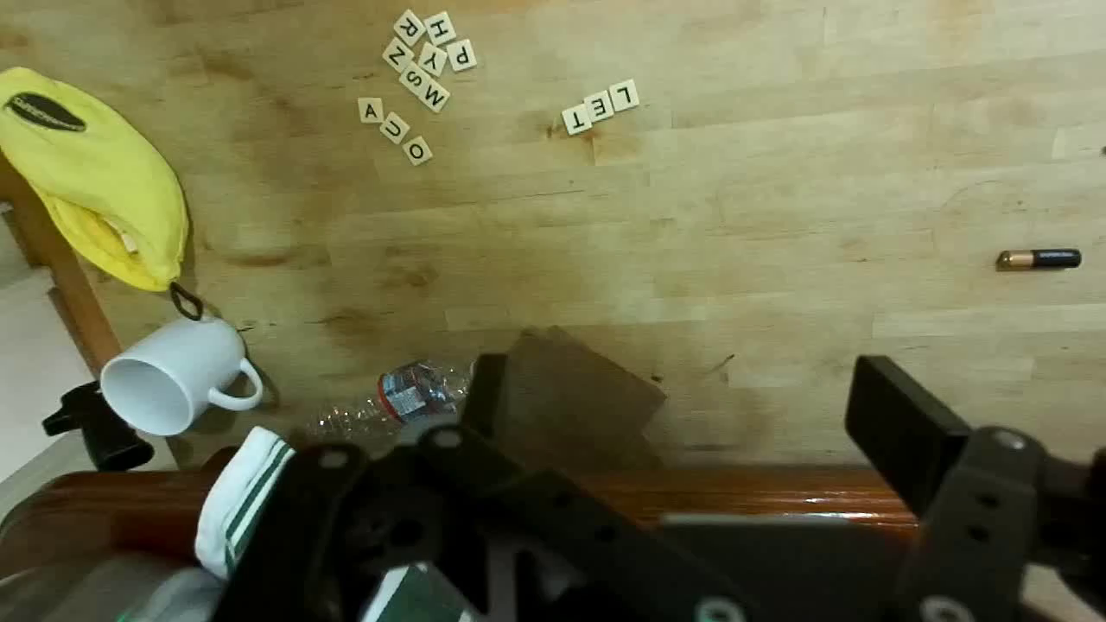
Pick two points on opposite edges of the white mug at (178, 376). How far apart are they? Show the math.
Real size ≈ 9.3 cm
Edges: (161, 327), (194, 421)
Size in the image = √((194 - 161)² + (421 - 327)²) = 100 px
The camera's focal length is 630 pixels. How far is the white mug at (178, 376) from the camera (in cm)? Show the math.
Distance = focal length × real size / size in the image = 630 × 9.3 / 100 = 58.6 cm
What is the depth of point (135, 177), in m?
0.527
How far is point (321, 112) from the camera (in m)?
0.508
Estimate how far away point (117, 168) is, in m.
0.521
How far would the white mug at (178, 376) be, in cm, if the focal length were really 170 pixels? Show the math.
Distance = focal length × real size / size in the image = 170 × 9.3 / 100 = 15.8 cm
